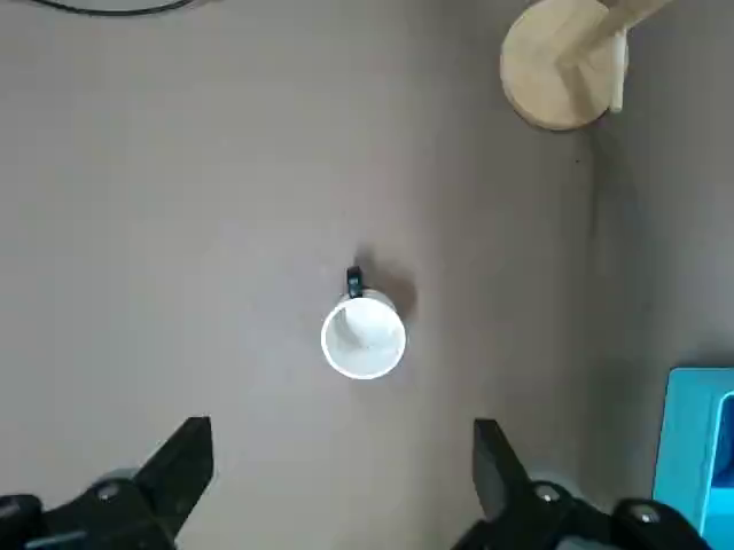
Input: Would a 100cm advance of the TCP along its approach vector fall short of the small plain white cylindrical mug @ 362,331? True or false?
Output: False.
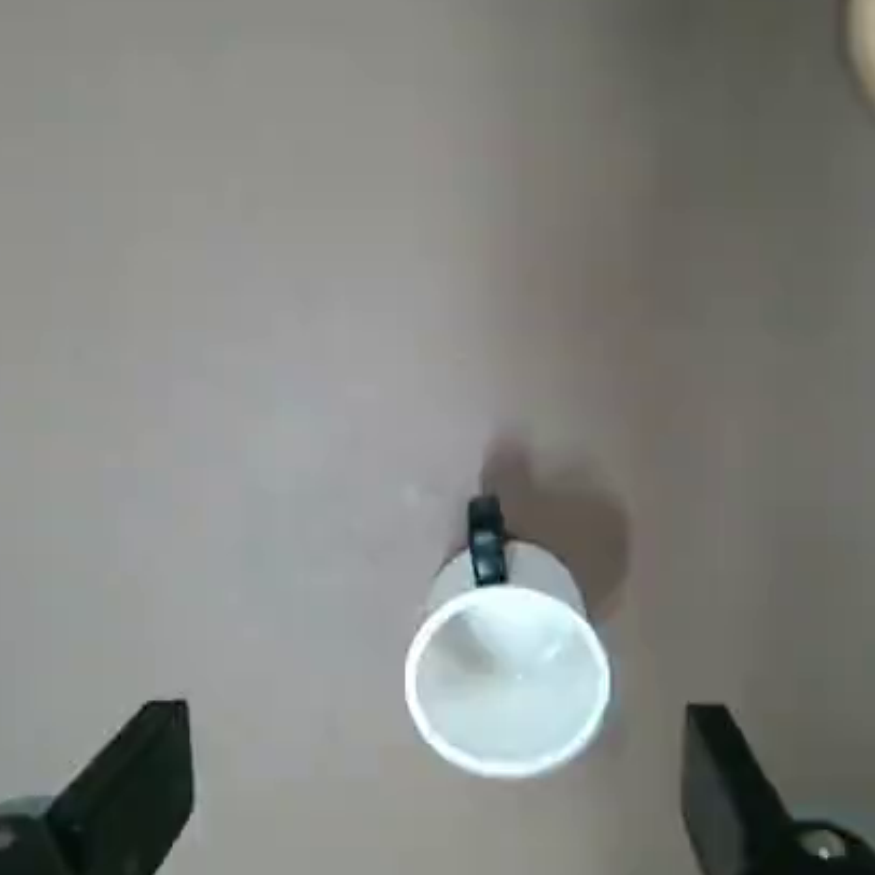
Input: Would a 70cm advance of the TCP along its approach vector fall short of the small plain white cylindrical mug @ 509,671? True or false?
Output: False.
